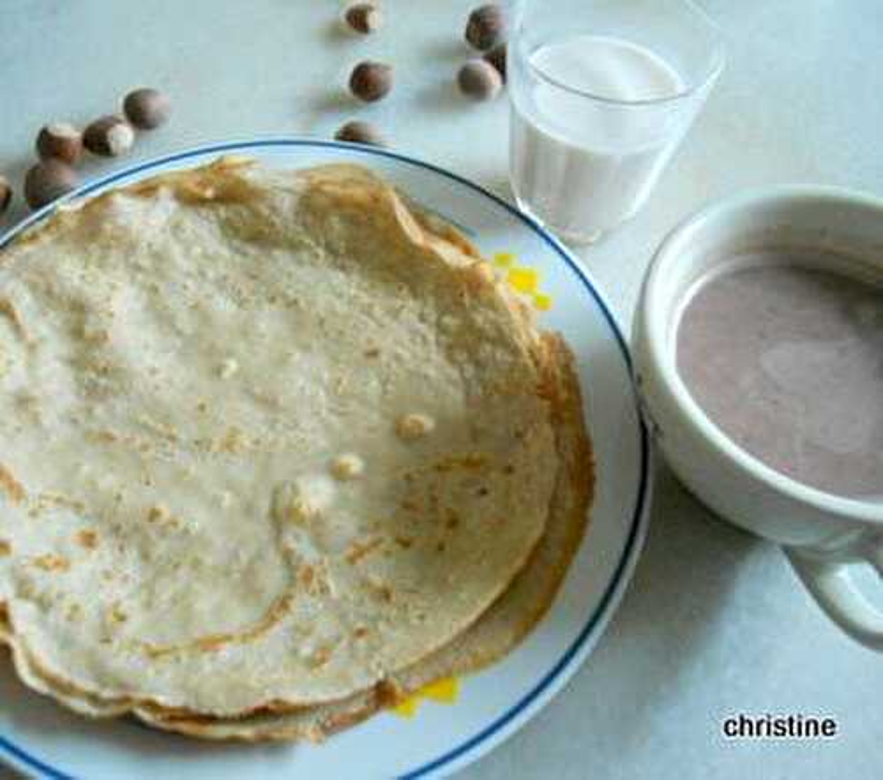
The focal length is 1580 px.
Give your best guess for how wide the white milk in glass is. No need to be exact.
Answer:
7cm
Report the depth value at the hazelnut at (48, 182). No need to be exact.
Answer:
52cm
What width must the gripper clear to close on the hazelnut at (48, 182)? No need to be exact.
Answer:
2cm
Estimate how far the hazelnut at (48, 182) lies from the white milk in glass at (592, 131) in the physical scene. No need to be exact.
Answer:
18cm
what is distance of the white milk in glass to the camera
No need to be exact.
Answer:
51cm
